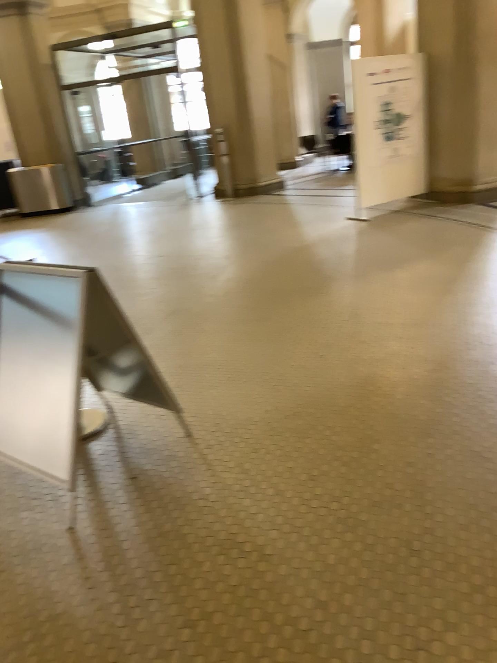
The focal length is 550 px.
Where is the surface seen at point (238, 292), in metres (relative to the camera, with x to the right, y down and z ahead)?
(-0.10, -0.33, 4.89)

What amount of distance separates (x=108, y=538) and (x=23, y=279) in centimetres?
116

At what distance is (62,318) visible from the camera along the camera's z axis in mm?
2264

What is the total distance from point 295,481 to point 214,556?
510mm

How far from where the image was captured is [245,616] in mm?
1753

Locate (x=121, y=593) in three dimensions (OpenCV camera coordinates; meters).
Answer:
(-0.45, 0.92, 1.91)

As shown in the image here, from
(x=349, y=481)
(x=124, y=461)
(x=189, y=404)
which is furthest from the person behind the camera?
(x=189, y=404)

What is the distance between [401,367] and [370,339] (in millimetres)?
466

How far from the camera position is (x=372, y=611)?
1.72 meters

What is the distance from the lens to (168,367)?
11.9 ft

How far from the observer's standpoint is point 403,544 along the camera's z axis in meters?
1.96

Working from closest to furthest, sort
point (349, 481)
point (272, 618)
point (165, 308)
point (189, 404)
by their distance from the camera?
point (272, 618)
point (349, 481)
point (189, 404)
point (165, 308)

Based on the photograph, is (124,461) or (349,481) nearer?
(349,481)

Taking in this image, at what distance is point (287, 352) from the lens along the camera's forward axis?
11.9 ft

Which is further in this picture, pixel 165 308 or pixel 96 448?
pixel 165 308

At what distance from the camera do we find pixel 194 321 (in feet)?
14.3

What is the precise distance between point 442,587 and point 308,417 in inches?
46.7

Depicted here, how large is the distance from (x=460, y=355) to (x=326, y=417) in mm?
1053

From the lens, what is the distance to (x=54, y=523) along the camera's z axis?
2.30 metres

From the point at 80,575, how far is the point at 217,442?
91 cm

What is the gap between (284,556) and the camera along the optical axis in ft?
6.47

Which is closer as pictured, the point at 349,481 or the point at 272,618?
the point at 272,618

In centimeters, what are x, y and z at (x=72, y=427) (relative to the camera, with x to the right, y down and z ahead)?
(-73, 40, 225)
